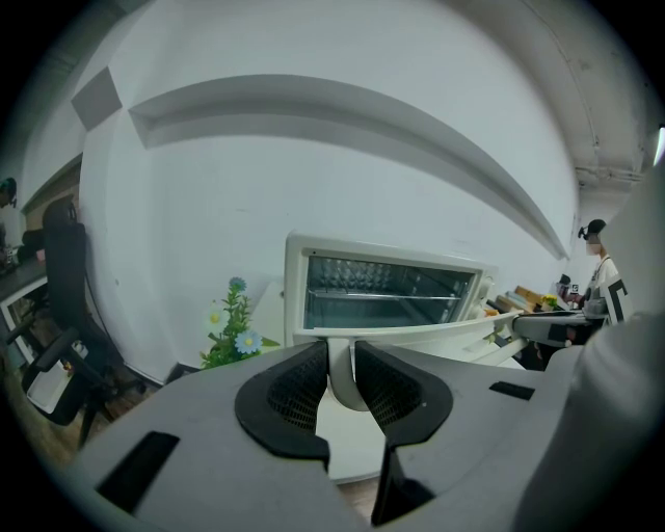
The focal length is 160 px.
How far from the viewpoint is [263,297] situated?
1.671 feet

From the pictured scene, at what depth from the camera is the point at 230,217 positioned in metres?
0.516

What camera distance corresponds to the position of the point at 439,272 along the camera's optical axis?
346mm

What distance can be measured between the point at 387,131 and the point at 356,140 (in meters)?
0.143

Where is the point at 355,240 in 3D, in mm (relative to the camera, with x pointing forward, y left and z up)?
(183, -23, 29)

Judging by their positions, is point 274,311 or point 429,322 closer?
point 429,322

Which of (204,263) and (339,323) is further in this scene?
(204,263)

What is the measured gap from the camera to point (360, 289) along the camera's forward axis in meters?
0.482

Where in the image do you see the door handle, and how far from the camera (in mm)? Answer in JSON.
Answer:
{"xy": [343, 383], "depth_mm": 98}

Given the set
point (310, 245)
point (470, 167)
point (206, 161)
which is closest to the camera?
point (310, 245)

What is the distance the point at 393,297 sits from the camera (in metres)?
0.470

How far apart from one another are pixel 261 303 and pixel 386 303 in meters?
0.390

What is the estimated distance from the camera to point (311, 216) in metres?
0.568

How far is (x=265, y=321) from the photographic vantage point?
0.404 metres

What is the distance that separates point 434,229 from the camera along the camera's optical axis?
667 millimetres

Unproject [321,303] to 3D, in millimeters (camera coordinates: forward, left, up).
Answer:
(397, 38, -100)

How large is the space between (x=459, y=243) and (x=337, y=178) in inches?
28.20

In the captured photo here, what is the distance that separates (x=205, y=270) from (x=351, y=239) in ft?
2.248
